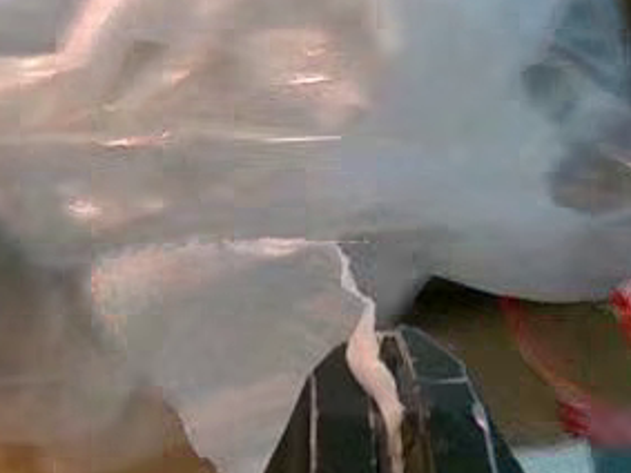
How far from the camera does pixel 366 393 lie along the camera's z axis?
8.7cm

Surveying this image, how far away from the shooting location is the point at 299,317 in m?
0.126

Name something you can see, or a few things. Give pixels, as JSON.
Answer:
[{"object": "clear bag", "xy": [264, 146]}]

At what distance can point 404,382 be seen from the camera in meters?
0.087

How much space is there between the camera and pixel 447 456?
3.00 inches

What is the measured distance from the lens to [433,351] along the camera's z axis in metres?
0.093
